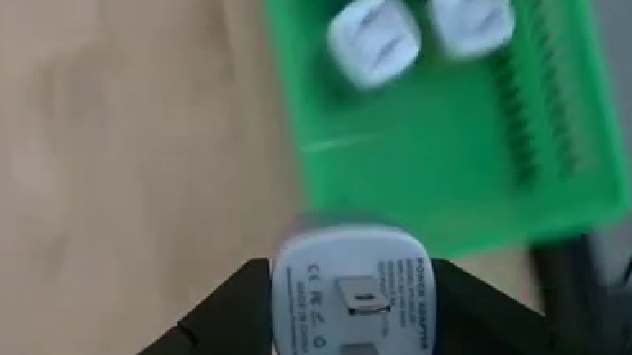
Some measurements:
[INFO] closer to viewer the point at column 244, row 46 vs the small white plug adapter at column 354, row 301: The small white plug adapter at column 354, row 301
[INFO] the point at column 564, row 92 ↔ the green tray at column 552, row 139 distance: 20 mm
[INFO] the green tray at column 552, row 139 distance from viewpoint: 215 mm
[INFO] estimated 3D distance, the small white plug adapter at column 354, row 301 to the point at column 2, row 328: 168 mm
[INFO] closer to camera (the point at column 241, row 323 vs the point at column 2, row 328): The point at column 241, row 323
